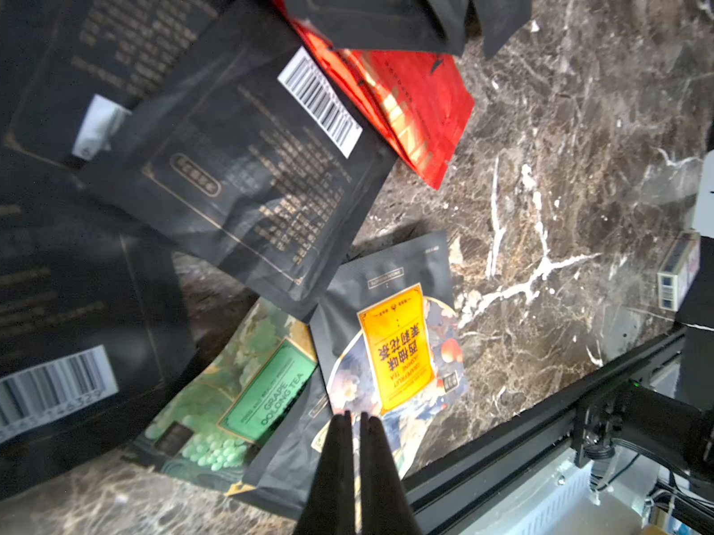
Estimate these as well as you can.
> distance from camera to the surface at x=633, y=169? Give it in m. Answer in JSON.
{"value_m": 0.291}
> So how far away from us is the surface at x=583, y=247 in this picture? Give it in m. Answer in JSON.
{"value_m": 0.257}
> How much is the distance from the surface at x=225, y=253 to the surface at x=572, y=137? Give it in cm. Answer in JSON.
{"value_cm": 25.4}
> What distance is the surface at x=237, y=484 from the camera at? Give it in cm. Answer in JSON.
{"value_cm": 12.4}
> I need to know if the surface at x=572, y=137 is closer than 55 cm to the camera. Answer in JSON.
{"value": true}
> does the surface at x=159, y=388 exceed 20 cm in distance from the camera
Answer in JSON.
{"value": false}
